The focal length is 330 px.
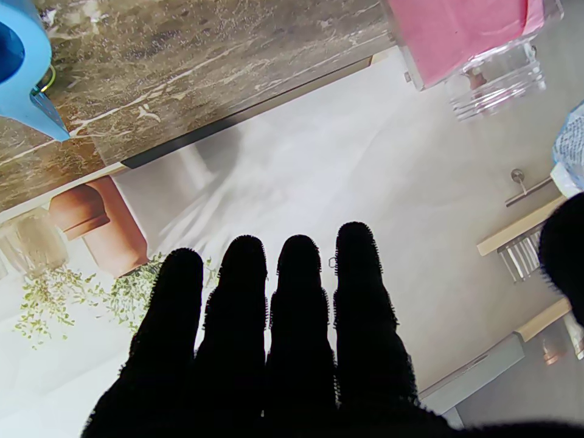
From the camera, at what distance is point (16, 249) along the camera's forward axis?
0.52 metres

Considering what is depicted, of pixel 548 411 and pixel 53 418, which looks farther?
pixel 548 411

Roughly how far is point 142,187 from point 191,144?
0.11m

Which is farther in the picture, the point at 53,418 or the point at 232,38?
the point at 53,418

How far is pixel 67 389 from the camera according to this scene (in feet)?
1.80

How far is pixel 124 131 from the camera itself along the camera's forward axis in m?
0.36

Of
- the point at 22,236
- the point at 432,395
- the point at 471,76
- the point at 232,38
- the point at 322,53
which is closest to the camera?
the point at 471,76

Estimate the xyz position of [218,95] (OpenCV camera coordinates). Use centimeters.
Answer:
(-8.4, -14.1, 38.2)

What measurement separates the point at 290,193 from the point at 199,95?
0.30 m

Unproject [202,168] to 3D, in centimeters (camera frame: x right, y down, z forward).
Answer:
(-15.6, -8.7, 58.2)

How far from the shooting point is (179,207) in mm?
576

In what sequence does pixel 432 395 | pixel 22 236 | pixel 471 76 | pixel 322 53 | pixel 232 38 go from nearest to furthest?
pixel 471 76, pixel 232 38, pixel 322 53, pixel 22 236, pixel 432 395

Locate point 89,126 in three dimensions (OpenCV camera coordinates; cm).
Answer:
(-18.2, -8.4, 30.2)

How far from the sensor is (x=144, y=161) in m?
0.55

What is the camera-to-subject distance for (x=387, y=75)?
0.66 m

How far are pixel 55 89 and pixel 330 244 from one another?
1.622 ft

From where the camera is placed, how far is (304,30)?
305 millimetres

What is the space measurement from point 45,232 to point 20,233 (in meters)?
0.04

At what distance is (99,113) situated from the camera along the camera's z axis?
0.28 metres

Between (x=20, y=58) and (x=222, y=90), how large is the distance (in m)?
0.25

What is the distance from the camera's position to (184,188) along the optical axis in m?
0.58

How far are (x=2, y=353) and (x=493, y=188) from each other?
93.2 centimetres

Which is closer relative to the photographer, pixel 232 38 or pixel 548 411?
pixel 232 38
